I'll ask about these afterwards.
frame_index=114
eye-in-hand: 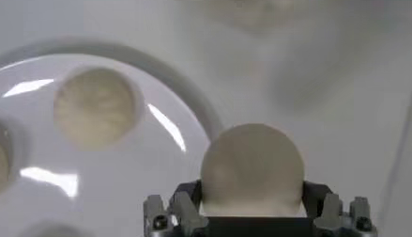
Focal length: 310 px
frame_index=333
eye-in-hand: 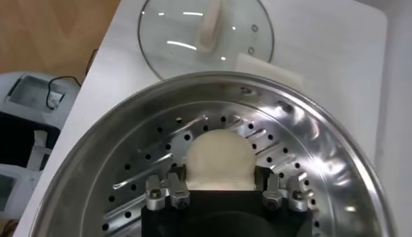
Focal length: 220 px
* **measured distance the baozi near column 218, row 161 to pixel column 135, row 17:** 37.1 cm
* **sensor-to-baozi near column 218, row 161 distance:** 22.8 cm
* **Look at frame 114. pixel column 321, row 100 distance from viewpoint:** 41.4 cm
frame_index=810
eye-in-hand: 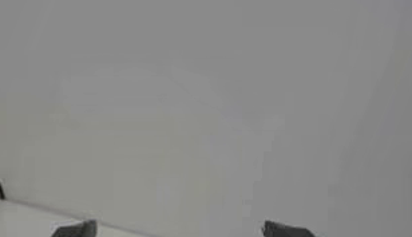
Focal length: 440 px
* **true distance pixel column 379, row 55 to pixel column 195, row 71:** 21.1 cm
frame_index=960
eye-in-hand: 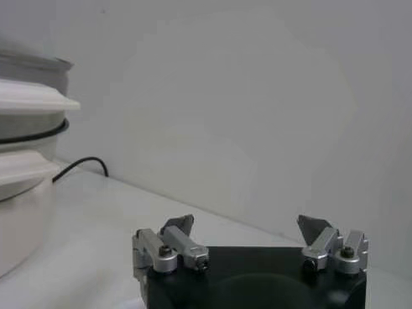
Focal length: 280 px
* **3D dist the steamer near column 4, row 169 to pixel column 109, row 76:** 38.7 cm
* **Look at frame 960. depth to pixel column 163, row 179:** 56.9 cm
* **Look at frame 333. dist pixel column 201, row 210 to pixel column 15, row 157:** 91.8 cm
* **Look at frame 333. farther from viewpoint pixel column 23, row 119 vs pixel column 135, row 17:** Pixel column 23, row 119
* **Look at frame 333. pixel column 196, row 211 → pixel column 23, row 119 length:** 88.8 cm
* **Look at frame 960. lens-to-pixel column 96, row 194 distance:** 52.4 cm
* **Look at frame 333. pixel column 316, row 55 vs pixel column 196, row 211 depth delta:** 32.1 cm
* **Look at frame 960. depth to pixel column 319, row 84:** 43.5 cm
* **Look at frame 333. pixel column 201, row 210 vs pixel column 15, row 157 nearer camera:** Pixel column 201, row 210
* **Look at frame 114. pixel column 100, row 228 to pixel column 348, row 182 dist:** 32.9 cm
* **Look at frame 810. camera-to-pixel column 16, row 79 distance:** 60.0 cm
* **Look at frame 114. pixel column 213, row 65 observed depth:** 39.4 cm
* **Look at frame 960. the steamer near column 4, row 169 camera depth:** 23.2 cm
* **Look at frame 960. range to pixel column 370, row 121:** 41.6 cm
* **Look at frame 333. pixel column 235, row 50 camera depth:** 44.8 cm
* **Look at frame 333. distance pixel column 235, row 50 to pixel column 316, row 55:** 18.2 cm
